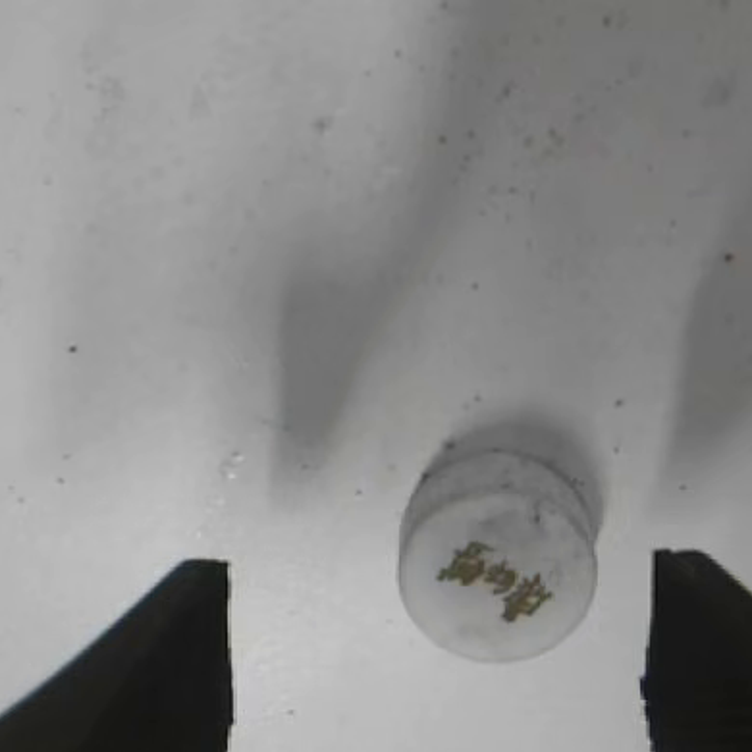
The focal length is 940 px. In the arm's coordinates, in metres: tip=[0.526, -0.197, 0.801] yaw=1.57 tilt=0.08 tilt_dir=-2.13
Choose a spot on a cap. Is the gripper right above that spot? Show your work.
Cap: at (498, 556)
Spot straight below the gripper: (446, 579)
Offset right in the picture ≈ 0.007 m
Offset up in the picture ≈ 0.004 m
Picture right, in the arm's axes = (cos(yaw), sin(yaw)) = (cos(1.57), sin(1.57)) = (0.001, 1.000)
Picture up, in the arm's axes = (-sin(yaw), cos(yaw)) = (-1.000, 0.001)
Move = offset right × picture right + offset up × picture up = 0.007 × (0.001, 1.000) + 0.004 × (-1.000, 0.001) = (-0.004, 0.007) m
New position = tip + move = (0.526, -0.197) + (-0.004, 0.007) = (0.522, -0.190) m
Length of the move = √((-0.004)² + 0.007²) = 0.008 m
Lined up (within 0.02 m)? 0.008 < 0.02, so yes
